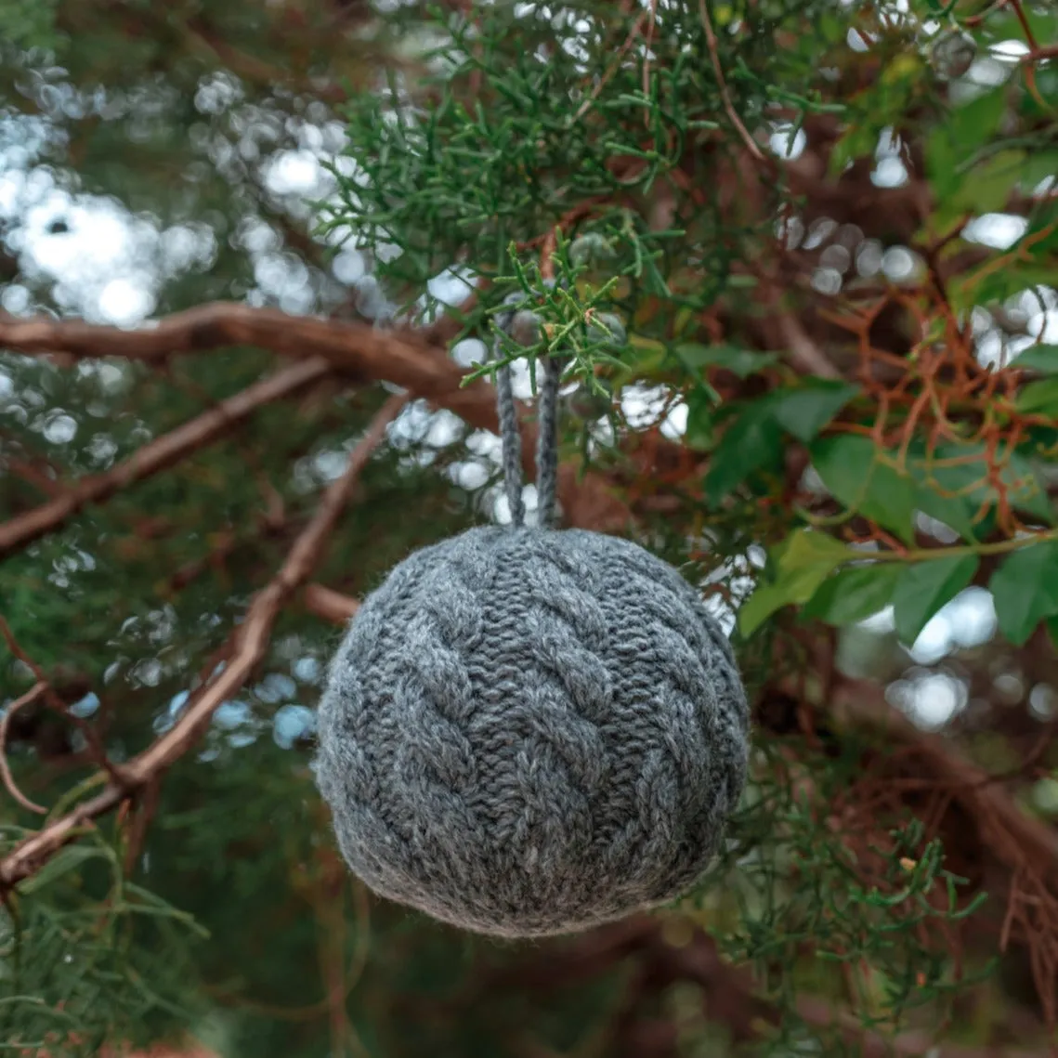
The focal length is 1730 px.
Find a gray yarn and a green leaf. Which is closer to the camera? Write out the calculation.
Gray yarn: pixel (532, 725), depth ≈ 31.9 cm
Green leaf: pixel (793, 576), depth ≈ 39.7 cm
Depths: 31.9 < 39.7
Closer: gray yarn
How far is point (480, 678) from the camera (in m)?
0.323
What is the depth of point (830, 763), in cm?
48.9
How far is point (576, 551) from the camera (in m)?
0.337
